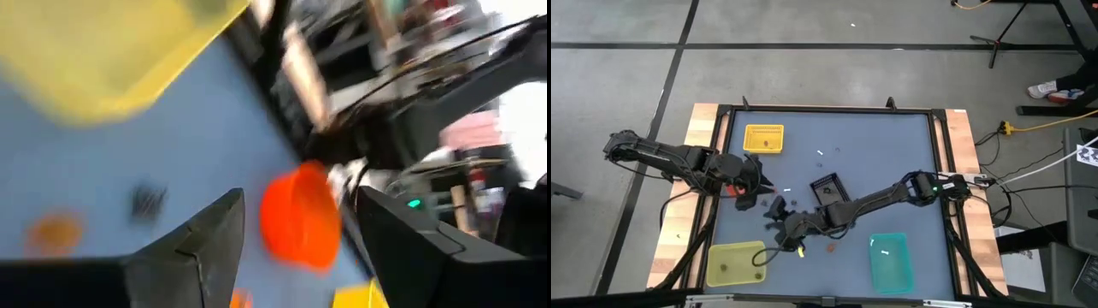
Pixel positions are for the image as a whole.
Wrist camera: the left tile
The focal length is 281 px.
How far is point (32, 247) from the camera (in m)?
0.15
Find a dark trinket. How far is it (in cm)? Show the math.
Position in the image: (149, 199)
Opposite edges: (140, 222), (151, 184)
Size in pixels = √((151 - 140)² + (222 - 184)²) = 40 px
Real size ≈ 2.8 cm
Depth = focal length × real size / size in pixels = 281 × 2.8 / 40 = 19.7 cm
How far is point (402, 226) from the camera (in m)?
0.07
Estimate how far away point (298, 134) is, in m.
0.39
